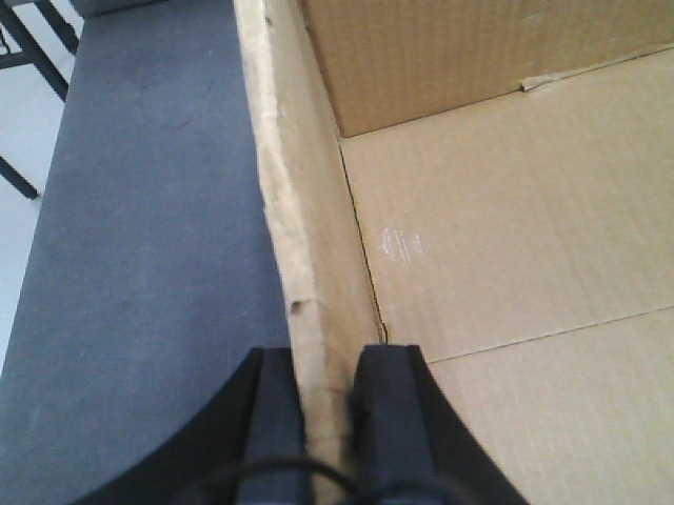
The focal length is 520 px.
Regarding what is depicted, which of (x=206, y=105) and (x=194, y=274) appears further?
(x=206, y=105)

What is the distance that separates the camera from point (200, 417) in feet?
0.271

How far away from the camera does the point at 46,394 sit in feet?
1.688

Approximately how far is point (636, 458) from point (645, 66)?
0.224m

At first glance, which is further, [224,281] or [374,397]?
[224,281]

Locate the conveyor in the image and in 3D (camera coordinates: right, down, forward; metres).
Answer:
(149, 264), at (-0.192, 0.039, 0.572)

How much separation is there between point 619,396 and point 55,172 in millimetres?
678

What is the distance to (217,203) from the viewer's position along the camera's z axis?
59.0 cm

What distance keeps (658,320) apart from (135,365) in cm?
44.0

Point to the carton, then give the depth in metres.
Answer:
(506, 242), 0.299 metres

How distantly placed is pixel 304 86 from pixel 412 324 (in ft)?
0.494

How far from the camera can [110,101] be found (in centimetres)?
73.5

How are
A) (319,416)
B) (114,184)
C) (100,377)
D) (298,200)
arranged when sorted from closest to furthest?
1. (319,416)
2. (298,200)
3. (100,377)
4. (114,184)

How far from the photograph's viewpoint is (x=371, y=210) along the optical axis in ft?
1.060

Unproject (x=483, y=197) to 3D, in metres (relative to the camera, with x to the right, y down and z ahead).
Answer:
(0.096, -0.019, 0.313)

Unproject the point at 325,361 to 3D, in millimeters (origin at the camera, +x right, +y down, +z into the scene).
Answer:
(0, 23, 92)

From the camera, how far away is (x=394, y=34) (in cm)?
27.7

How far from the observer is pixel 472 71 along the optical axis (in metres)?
0.309

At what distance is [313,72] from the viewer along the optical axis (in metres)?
0.254
